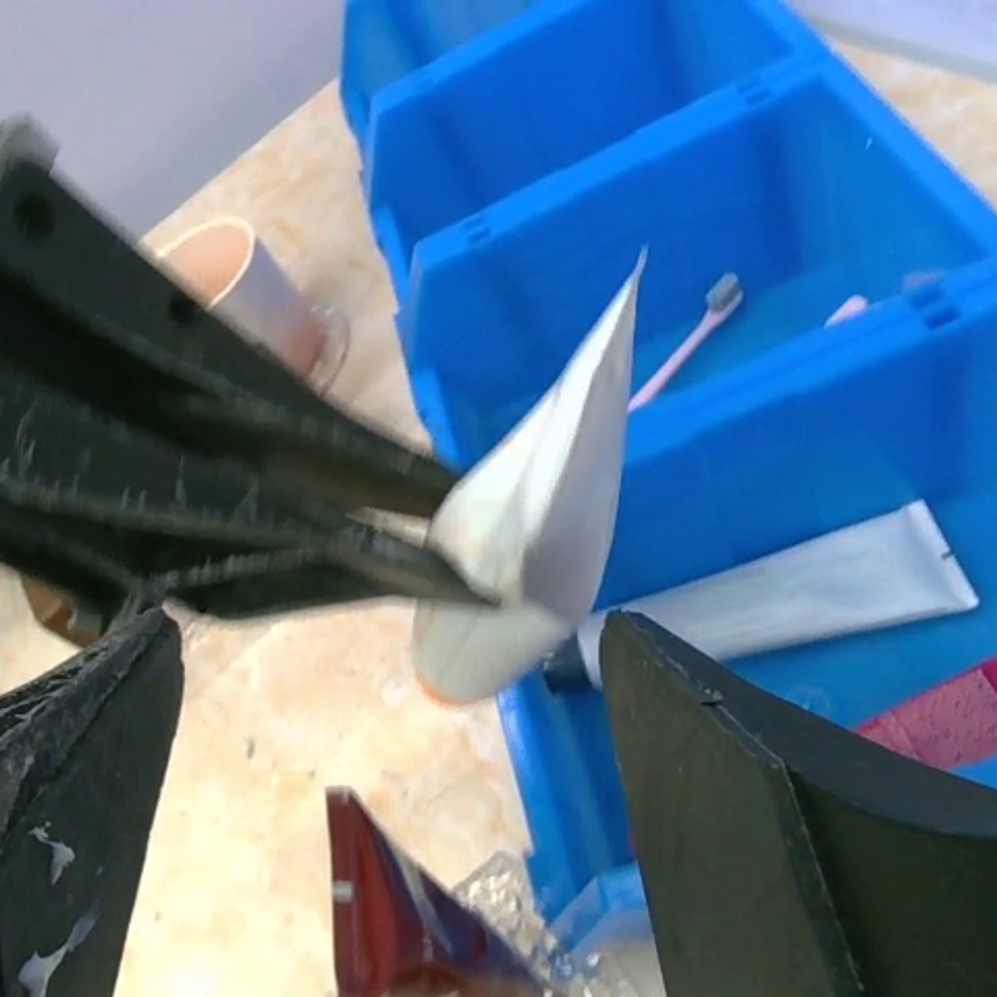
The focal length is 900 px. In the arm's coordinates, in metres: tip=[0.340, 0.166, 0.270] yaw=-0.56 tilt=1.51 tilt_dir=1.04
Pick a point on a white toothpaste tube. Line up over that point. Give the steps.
White toothpaste tube: pixel (863, 580)
Where the gripper would land: (668, 927)
Gap right in the image ~ 0.100 m
Gap up in the image ~ 0.116 m
Image right, in the arm's axes = (cos(yaw), sin(yaw)) = (cos(-0.56), sin(-0.56)) = (0.847, -0.531)
Image up, in the arm's axes = (-sin(yaw), cos(yaw)) = (0.531, 0.847)
Move = gap right * image right + gap up * image up = 0.100 * (0.847, -0.531) + 0.116 * (0.531, 0.847) = (0.146, 0.045) m
New position = tip + move = (0.340, 0.166) + (0.146, 0.045) = (0.486, 0.211) m
Distance to move = sqrt(0.146**2 + 0.045**2) = 0.153 m
Lined up before moving (within 0.02 m)? 0.153 >= 0.02, so no
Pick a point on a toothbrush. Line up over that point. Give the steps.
Toothbrush: pixel (721, 300)
Where the gripper would land: (668, 927)
Gap right in the image ~ 0.078 m
Gap up in the image ~ 0.280 m
Image right, in the arm's axes = (cos(yaw), sin(yaw)) = (cos(-0.56), sin(-0.56)) = (0.847, -0.531)
Image up, in the arm's axes = (-sin(yaw), cos(yaw)) = (0.531, 0.847)
Move = gap right * image right + gap up * image up = 0.078 * (0.847, -0.531) + 0.280 * (0.531, 0.847) = (0.215, 0.196) m
New position = tip + move = (0.340, 0.166) + (0.215, 0.196) = (0.555, 0.362) m
Distance to move = sqrt(0.215**2 + 0.196**2) = 0.291 m
Lined up before moving (within 0.02 m)? 0.291 >= 0.02, so no
